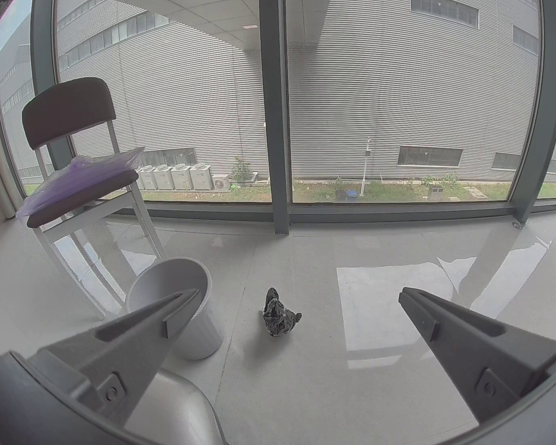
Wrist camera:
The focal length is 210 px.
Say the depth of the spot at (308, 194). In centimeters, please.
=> about 101.6cm
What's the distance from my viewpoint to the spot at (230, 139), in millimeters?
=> about 913mm
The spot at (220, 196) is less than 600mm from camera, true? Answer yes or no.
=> no
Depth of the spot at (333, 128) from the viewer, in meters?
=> about 0.811m
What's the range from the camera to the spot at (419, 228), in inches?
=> about 35.1in
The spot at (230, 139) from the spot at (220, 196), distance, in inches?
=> about 12.5in
